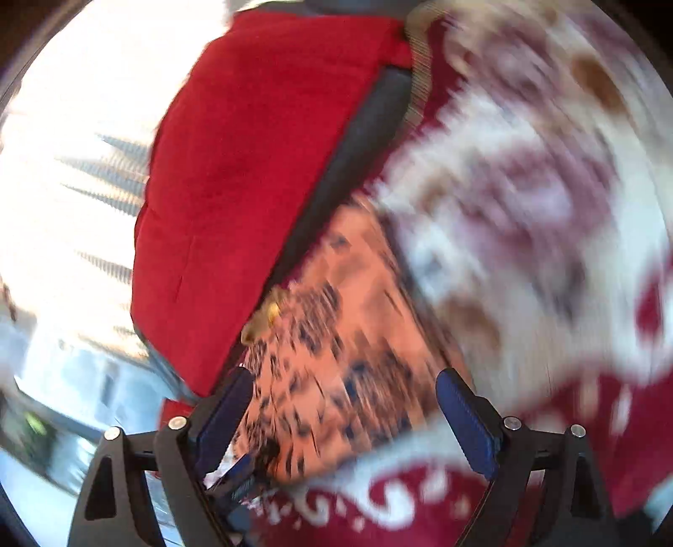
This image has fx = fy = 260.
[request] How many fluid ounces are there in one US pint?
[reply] 16 fluid ounces
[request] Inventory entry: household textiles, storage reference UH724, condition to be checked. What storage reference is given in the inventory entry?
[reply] The storage reference is UH724.
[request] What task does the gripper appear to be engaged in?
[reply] The gripper appears to be reaching towards or handling an orange patterned item.
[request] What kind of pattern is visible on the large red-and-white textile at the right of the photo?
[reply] Large purplish flowers
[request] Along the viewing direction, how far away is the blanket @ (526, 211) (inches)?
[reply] 5.2 in
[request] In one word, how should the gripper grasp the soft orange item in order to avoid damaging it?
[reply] Gently
